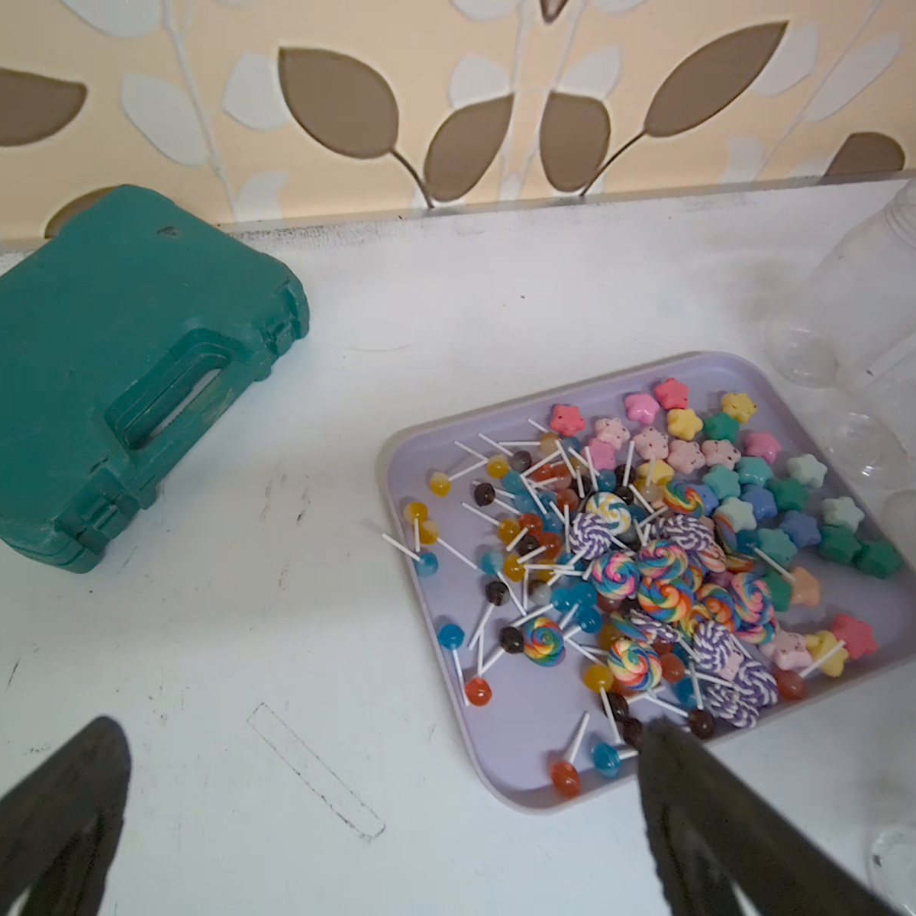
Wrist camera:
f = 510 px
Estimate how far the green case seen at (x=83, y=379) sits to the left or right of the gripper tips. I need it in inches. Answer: 7.5 in to the left
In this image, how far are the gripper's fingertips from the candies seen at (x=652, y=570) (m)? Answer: approx. 0.263 m
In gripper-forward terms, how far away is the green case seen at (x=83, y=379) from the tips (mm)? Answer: approx. 248 mm
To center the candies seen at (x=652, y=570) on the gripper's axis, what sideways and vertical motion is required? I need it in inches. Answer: 6.2 in to the right, 4.2 in down
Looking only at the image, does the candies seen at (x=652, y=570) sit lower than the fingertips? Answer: no
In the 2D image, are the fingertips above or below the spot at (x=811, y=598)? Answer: below
